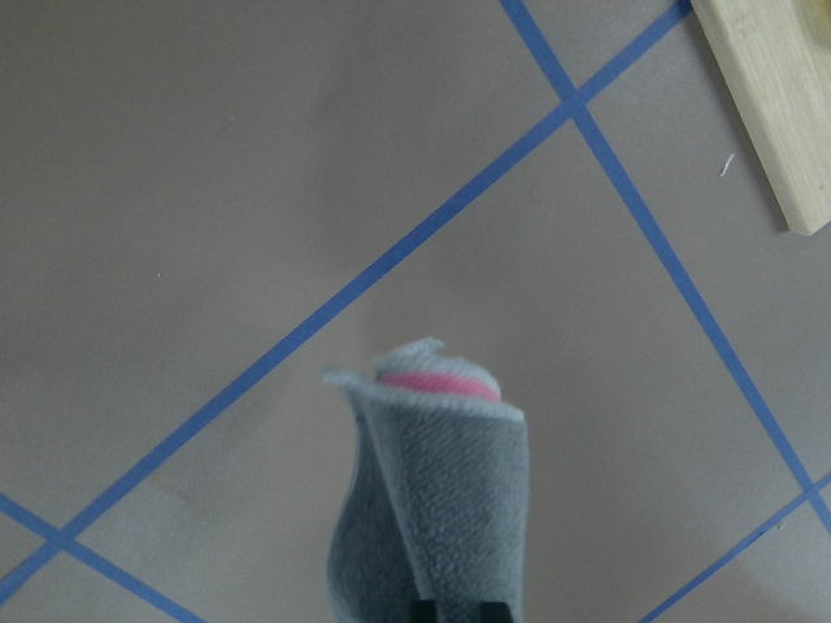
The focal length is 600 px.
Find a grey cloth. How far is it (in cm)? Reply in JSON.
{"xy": [434, 515], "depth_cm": 15.6}
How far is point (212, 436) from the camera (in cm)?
36.1
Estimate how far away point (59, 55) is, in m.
0.28
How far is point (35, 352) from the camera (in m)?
0.32
